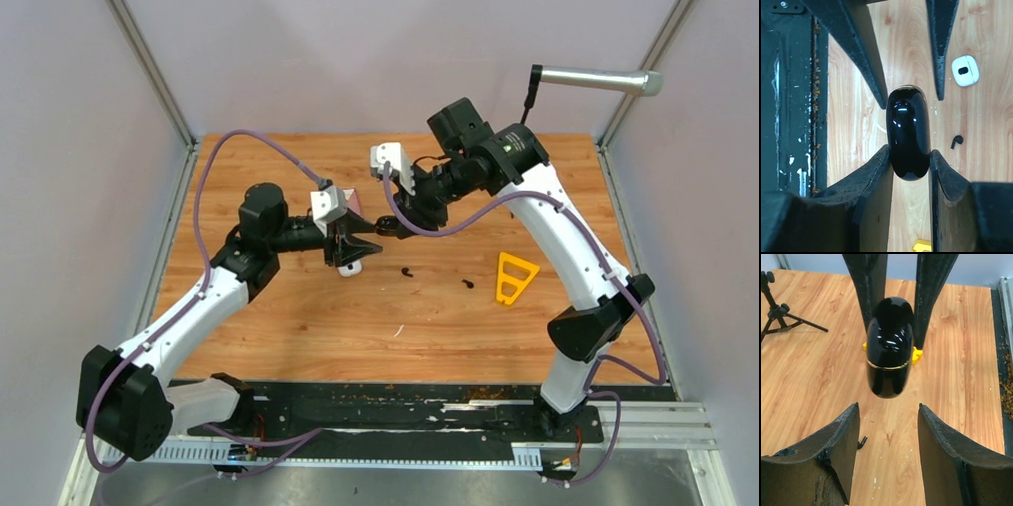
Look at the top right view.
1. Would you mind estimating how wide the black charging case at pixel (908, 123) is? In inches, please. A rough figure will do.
1 inch.
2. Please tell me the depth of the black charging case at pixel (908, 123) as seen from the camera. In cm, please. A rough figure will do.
12 centimetres.
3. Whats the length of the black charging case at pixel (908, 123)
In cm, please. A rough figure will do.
5 centimetres.
